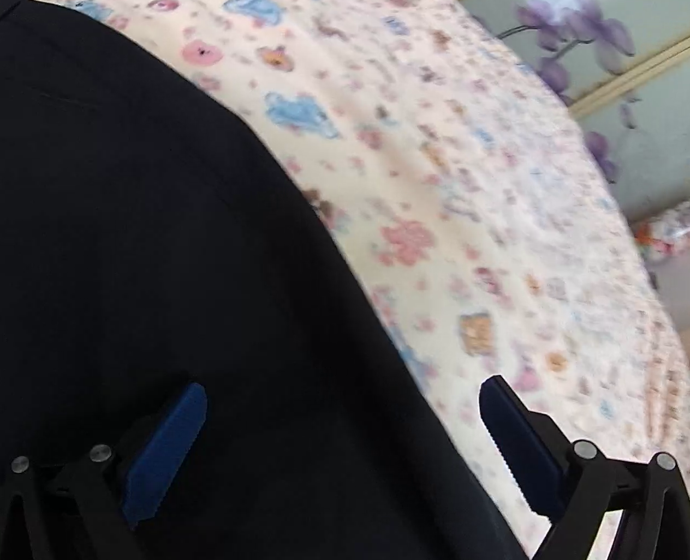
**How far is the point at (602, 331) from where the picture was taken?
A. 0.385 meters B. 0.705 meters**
A

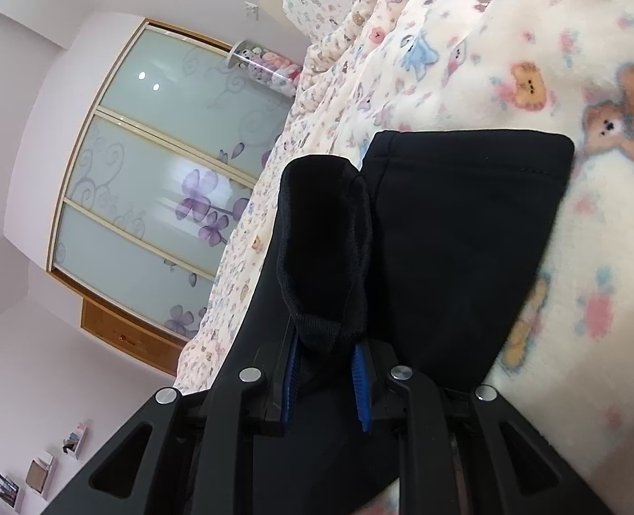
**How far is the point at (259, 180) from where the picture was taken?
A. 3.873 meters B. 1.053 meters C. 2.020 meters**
B

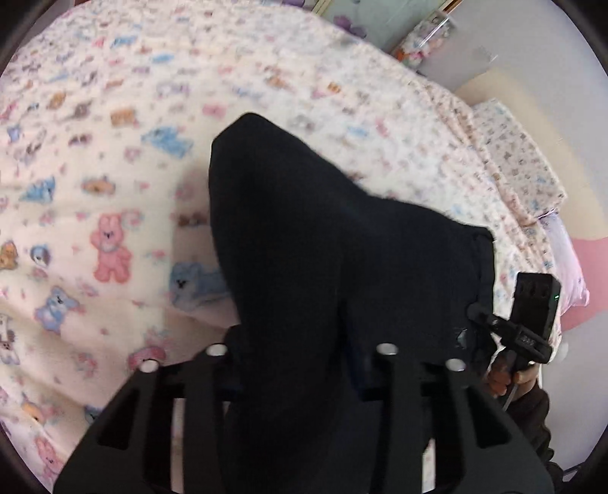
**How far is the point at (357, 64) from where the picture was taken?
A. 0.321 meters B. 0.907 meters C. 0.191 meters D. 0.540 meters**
D

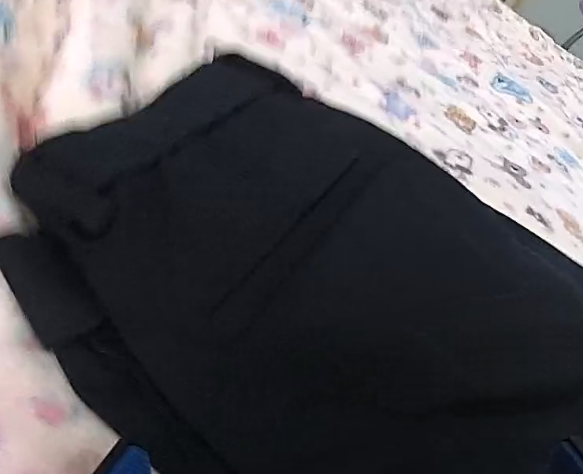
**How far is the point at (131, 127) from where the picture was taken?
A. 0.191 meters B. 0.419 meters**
A

